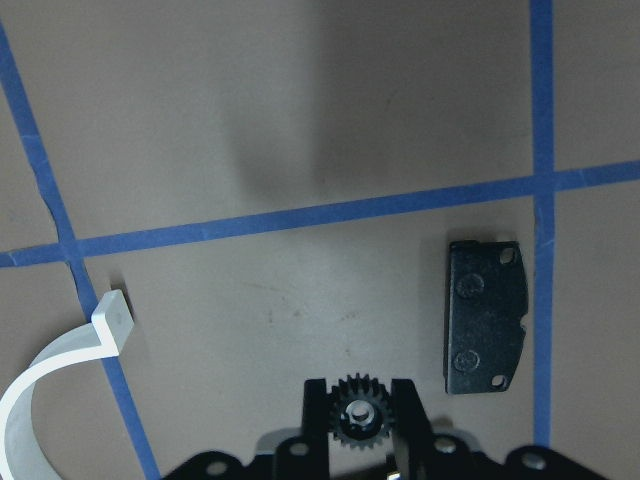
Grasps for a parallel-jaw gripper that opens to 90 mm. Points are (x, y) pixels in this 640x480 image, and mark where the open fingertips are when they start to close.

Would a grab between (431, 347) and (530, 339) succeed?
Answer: Yes

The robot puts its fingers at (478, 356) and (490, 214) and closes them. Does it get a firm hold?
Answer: No

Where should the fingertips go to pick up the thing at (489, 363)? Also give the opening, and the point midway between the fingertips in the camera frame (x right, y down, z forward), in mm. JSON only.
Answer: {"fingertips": [[423, 318], [541, 312]], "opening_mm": 64, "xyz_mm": [86, 40, 250]}

